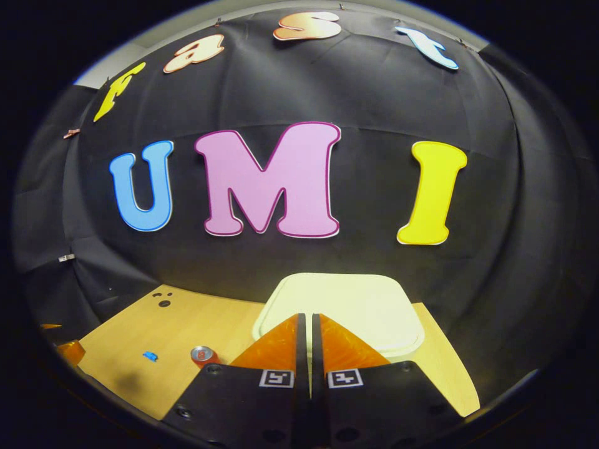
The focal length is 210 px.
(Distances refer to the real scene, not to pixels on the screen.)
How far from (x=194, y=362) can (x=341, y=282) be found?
0.359 m

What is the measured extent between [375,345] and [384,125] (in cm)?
45.5

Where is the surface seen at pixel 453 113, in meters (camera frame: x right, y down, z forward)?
(0.378, -0.321, 0.313)

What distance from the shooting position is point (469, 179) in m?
0.367

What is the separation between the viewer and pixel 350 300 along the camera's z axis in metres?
0.258

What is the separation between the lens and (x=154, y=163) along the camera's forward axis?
0.438 meters

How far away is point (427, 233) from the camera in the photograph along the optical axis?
44.7cm

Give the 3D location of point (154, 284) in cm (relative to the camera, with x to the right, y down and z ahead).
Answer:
(-69.7, 31.6, 73.6)

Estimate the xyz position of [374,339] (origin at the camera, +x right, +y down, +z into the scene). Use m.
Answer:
(0.078, 0.138, 0.171)

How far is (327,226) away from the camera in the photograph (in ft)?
1.555

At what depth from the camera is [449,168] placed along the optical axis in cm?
36.6

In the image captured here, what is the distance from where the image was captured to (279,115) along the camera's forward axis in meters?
0.391

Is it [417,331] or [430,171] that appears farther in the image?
[430,171]

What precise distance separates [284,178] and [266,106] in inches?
8.06

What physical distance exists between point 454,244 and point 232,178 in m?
0.628

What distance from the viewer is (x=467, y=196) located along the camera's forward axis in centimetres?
38.6

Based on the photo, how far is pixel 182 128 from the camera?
0.411 meters

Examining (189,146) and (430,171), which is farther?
(189,146)

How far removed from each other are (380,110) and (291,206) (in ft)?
1.076

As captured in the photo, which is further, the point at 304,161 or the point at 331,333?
the point at 304,161

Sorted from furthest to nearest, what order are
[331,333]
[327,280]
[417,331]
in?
[327,280] > [417,331] > [331,333]

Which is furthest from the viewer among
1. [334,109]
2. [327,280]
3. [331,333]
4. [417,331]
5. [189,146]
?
[189,146]

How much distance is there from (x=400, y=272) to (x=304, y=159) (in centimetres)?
42.8
